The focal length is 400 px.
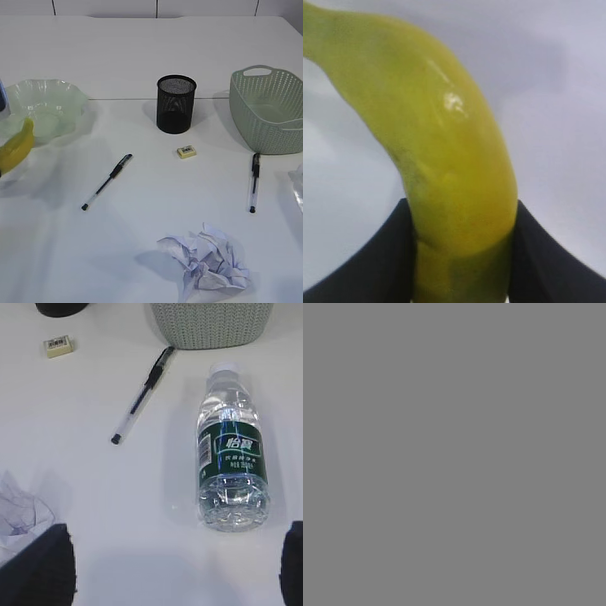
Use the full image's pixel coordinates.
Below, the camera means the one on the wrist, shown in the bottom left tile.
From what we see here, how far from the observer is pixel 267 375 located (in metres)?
0.454

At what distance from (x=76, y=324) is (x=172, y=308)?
0.164 metres

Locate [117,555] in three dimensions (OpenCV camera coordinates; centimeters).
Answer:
(-3.1, 9.0, 36.3)

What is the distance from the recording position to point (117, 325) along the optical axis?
1.756 feet

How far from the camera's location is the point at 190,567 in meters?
0.345

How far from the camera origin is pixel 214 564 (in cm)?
34.3

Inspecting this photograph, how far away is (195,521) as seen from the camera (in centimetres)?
36.8

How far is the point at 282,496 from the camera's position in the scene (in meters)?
0.368

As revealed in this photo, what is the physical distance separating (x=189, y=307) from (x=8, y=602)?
0.404m

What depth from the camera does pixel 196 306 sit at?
0.429m

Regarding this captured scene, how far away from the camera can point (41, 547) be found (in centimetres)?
10.2

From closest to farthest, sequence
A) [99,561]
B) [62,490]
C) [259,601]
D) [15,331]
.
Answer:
[259,601]
[99,561]
[62,490]
[15,331]

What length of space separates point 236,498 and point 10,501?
0.641 ft

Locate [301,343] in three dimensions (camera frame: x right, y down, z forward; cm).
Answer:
(18.2, -13.5, 47.3)

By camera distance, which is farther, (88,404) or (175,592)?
(88,404)

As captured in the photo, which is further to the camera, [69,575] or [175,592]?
[175,592]

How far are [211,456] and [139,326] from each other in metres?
0.263
